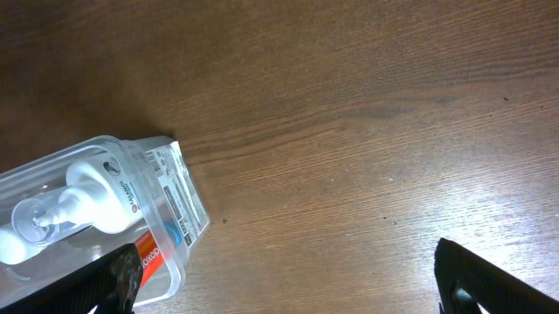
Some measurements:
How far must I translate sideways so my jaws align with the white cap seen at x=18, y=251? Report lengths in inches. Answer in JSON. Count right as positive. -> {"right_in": -7.3}
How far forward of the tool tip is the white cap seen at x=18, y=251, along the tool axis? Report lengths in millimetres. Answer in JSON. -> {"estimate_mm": 81}
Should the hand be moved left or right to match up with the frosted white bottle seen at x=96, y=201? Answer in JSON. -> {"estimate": "left"}
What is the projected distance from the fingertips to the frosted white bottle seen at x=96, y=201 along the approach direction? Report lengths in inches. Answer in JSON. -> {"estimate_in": 3.5}
